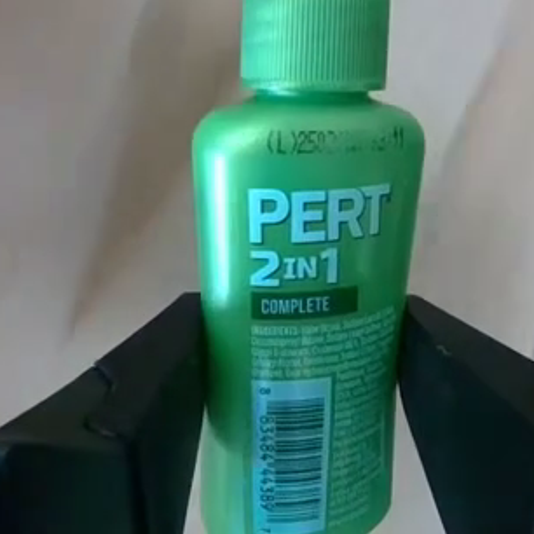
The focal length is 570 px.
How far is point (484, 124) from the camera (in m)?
0.151
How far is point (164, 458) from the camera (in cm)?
7.2
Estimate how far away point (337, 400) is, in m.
0.088
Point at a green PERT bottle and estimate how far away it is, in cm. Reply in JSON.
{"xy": [309, 152], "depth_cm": 8.0}
